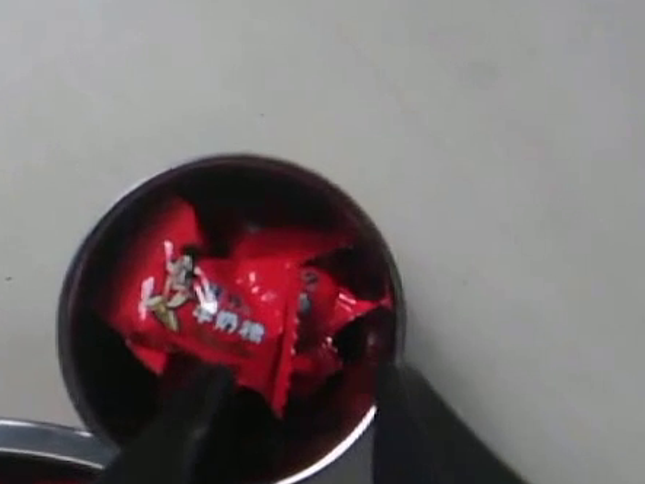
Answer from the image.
The point at <42, 165> from the point at <63, 442>, distance?
A: 8.1 centimeters
B: 17.8 centimeters
Answer:
A: 8.1 centimeters
At what distance from the camera does the point at <121, 165> appear?
A: 8.8 centimeters
B: 13.7 centimeters
C: 21.1 centimeters
Answer:
C: 21.1 centimeters
Find the distance between the point at <121, 165> and the point at <420, 449>.
A: 5.6 centimeters
B: 15.0 centimeters
C: 24.5 centimeters
D: 9.2 centimeters
Answer:
B: 15.0 centimeters
What's the range from the camera to the point at <63, 442>?
A: 37.2 centimeters
B: 54.7 centimeters
C: 17.2 centimeters
D: 25.3 centimeters
Answer:
C: 17.2 centimeters
Estimate the camera's range to the point at <344, 162>.
A: 15.4 centimeters
B: 21.9 centimeters
Answer:
B: 21.9 centimeters
